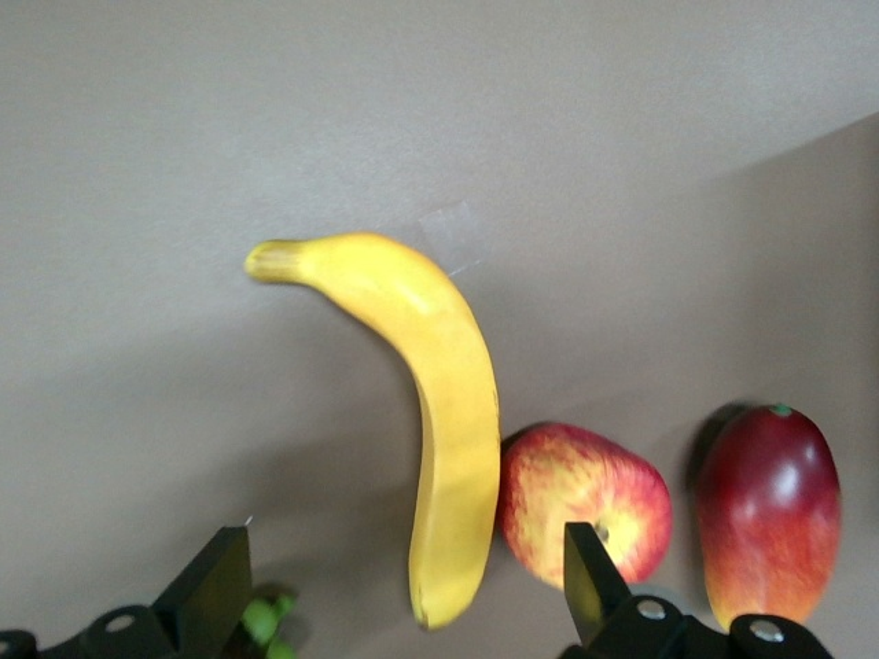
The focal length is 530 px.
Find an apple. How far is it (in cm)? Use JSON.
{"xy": [585, 503], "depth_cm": 21.2}
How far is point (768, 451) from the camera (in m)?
0.252
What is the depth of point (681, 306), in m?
0.281
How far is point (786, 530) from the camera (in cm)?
24.6
